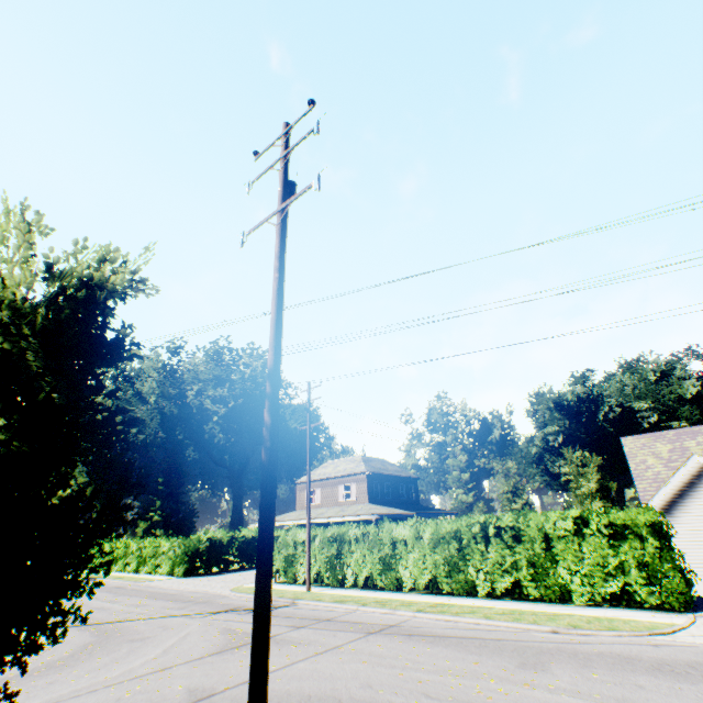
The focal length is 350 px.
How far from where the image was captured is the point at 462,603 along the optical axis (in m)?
14.2

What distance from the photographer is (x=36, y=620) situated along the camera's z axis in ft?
11.0

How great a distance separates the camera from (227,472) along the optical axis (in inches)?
2844

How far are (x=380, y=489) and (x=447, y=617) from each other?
24.7 m

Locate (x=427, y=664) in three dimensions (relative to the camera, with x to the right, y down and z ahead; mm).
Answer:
(1866, 7640, 8594)

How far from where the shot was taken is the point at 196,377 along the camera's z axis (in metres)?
65.1

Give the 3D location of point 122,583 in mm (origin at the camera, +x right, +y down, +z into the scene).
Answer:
(-17521, 17773, 26891)

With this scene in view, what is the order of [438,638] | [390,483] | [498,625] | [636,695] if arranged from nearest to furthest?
[636,695] → [438,638] → [498,625] → [390,483]

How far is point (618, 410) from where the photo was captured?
53.5 m

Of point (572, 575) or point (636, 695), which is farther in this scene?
point (572, 575)

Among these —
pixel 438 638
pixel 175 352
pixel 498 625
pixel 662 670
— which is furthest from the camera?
pixel 175 352

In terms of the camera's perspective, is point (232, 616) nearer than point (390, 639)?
No

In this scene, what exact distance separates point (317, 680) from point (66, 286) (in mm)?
9475

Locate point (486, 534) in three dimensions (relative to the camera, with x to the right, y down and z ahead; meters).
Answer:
(6.00, 8.15, 15.67)

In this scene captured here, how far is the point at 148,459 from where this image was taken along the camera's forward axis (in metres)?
68.0

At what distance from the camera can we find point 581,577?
517 inches

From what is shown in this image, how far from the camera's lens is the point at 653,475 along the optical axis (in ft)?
69.7

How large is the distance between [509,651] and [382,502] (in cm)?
2811

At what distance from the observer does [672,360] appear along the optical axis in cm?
6012

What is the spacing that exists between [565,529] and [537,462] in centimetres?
4793

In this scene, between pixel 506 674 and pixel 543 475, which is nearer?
pixel 506 674

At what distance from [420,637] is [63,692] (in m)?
9.12

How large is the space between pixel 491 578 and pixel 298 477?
54171 millimetres
